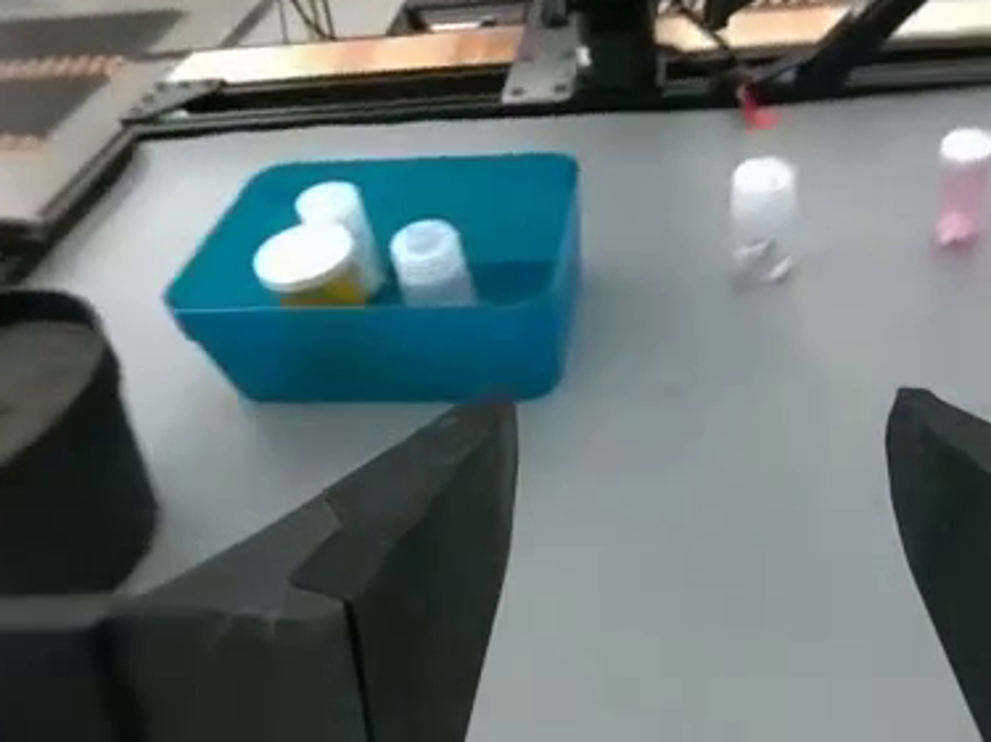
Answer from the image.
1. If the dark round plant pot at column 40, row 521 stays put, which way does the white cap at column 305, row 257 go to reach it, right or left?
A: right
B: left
B
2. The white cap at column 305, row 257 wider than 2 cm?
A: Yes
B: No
A
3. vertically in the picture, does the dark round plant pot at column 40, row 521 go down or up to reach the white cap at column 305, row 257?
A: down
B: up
B
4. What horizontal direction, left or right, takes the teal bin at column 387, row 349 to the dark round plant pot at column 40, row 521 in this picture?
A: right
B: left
B
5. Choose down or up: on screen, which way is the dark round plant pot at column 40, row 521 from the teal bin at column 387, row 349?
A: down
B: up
A
